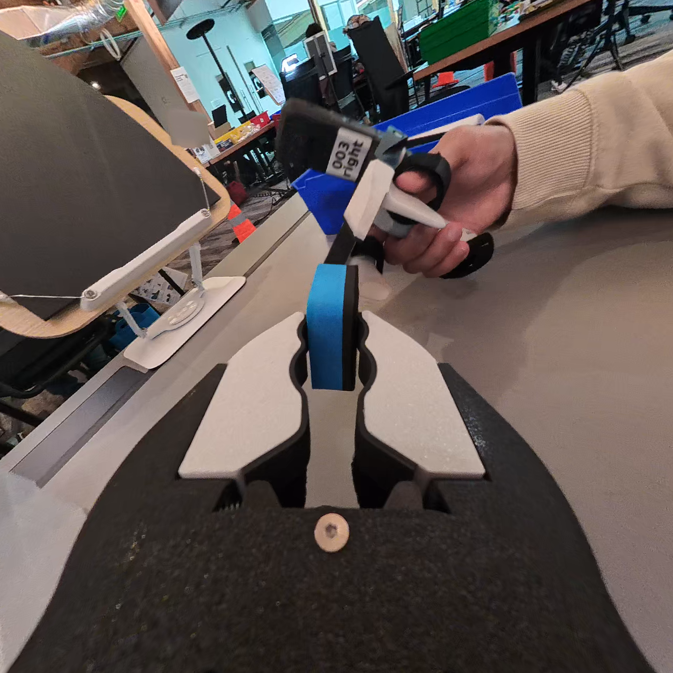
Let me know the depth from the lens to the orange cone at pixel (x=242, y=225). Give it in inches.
76.5 inches
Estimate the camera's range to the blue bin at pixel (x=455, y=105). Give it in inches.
17.4 inches
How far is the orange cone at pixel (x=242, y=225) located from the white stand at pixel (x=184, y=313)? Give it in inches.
64.8 inches
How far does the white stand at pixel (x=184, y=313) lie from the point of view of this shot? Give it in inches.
20.1 inches
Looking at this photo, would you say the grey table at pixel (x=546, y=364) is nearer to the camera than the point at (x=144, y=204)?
Yes
